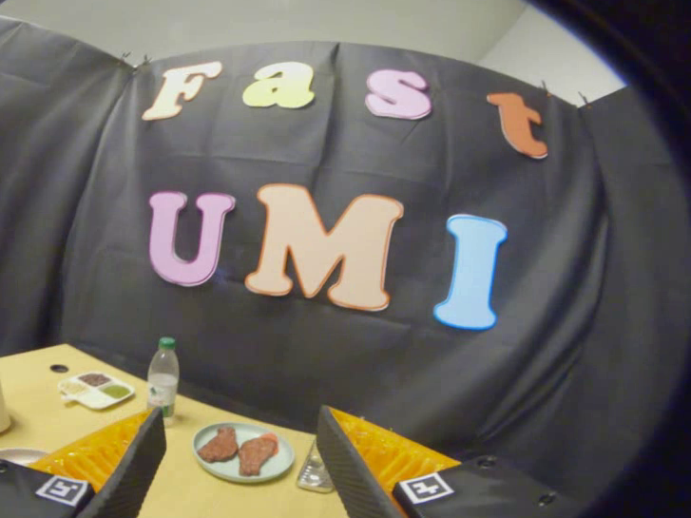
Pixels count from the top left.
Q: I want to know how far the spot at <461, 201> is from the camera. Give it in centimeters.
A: Approximately 72.3 cm
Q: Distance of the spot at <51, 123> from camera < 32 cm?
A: No
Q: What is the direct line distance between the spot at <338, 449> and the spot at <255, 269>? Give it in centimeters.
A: Approximately 68.9 cm
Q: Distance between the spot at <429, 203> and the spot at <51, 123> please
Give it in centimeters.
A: Approximately 121.3 cm
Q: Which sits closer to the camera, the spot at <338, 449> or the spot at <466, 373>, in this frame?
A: The spot at <338, 449>
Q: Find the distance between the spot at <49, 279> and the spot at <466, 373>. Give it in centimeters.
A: Approximately 127.1 cm
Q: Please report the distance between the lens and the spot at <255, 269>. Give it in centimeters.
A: Approximately 75.2 cm
